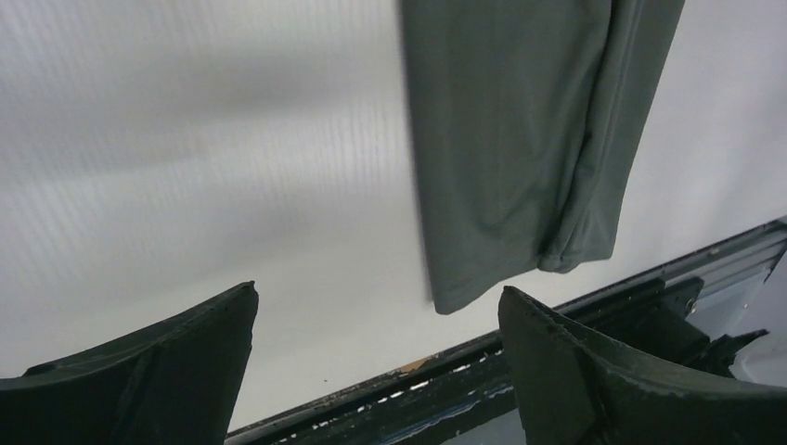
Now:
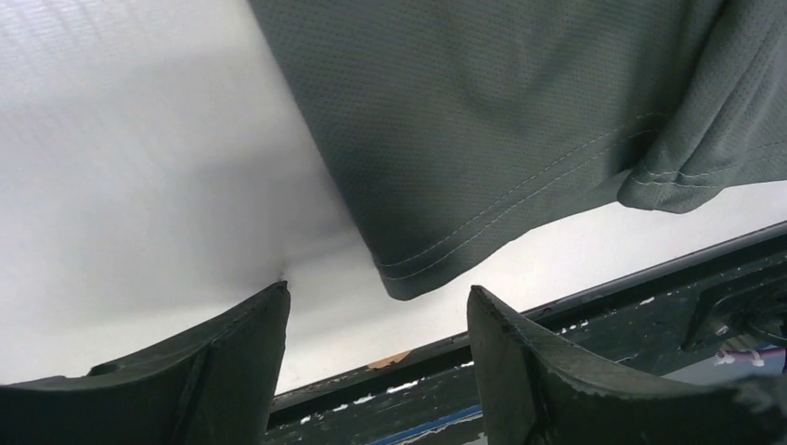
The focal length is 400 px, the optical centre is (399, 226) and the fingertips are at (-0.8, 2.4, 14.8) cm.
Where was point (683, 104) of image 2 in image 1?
[560, 228]
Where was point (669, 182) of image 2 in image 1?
[558, 259]
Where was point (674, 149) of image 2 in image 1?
[558, 246]
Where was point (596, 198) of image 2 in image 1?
[528, 267]
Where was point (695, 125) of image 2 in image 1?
[565, 236]
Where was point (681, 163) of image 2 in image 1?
[561, 251]
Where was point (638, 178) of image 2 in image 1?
[545, 258]
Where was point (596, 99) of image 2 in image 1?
[527, 224]
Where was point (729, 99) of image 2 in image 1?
[576, 225]
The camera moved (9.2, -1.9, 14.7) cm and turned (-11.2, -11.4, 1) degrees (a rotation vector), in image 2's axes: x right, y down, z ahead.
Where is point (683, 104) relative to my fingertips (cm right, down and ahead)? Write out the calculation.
Same point in image 1: (560, 228)
Lens distortion: small, but the shift is too small to rely on once the turn is undone
Depth: about 13.0 cm
Right of the camera: about 9.4 cm
Down from the camera: about -4.0 cm
From the fingertips = (right, down, depth) - fingertips = (9.4, -4.0, 13.0) - (-0.8, 2.4, 14.8) = (10.2, -6.4, -1.8) cm
Between the fingers? no
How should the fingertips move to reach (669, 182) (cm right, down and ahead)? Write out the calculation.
Same point in image 1: (558, 259)
Lens distortion: small
Corrected for the turn = (558, 259) rotated by (11.2, 11.4, -1) degrees = (661, 176)
Parallax in x = 661 - 669 = -8 px, too small to triangulate
Depth: about 14.5 cm
Right of the camera = (x - centre x) * depth / focal length = (669 - 399) * 14.5 / 400 = 9.8 cm
Down from the camera = (y - centre y) * depth / focal length = (182 - 226) * 14.5 / 400 = -1.6 cm
From the fingertips = (right, down, depth) - fingertips = (9.8, -1.6, 14.5) - (-0.8, 2.4, 14.8) = (10.6, -4.0, -0.3) cm
Between the fingers? no
